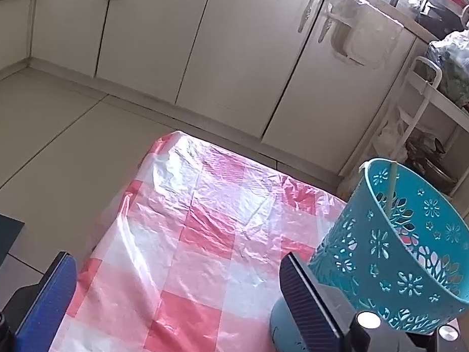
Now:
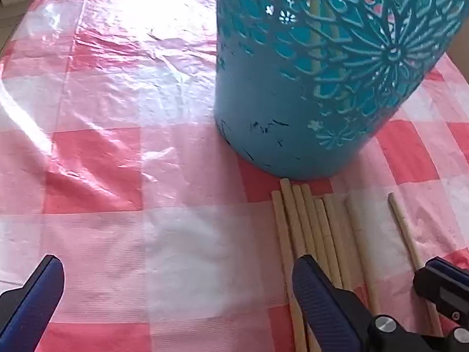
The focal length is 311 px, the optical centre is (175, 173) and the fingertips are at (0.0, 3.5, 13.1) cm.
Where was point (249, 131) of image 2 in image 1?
[293, 344]
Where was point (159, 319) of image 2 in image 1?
out of view
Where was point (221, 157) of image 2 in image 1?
[266, 349]
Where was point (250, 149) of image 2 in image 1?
[287, 351]
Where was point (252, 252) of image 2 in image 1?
out of view
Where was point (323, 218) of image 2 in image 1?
out of view
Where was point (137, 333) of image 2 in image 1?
out of view
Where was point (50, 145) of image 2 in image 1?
[158, 300]
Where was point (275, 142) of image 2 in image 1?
out of view
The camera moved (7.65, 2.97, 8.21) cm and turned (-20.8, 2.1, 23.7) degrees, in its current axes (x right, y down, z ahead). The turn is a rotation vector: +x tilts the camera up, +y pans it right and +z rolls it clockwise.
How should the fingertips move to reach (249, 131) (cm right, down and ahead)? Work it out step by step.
In image 1: (293, 344)
Lens distortion: too large to triangulate
Depth ≈ 15.5 cm
Right of the camera ≈ 3.8 cm
Down from the camera ≈ -2.2 cm
Offset = (right, down, depth) - fingertips = (3.8, -2.2, 15.5) - (0.0, 3.5, 13.1) = (3.8, -5.7, 2.4) cm
If I closed now, would that point be between the fingertips? no
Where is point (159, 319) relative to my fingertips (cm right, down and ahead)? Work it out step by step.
In image 1: out of view, so can't triangulate
Depth ≈ 12.9 cm
Right of the camera ≈ -0.7 cm
Down from the camera ≈ 6.6 cm
Offset = (right, down, depth) - fingertips = (-0.7, 6.6, 12.9) - (0.0, 3.5, 13.1) = (-0.7, 3.1, -0.2) cm
If I closed now, would that point be between the fingertips? no
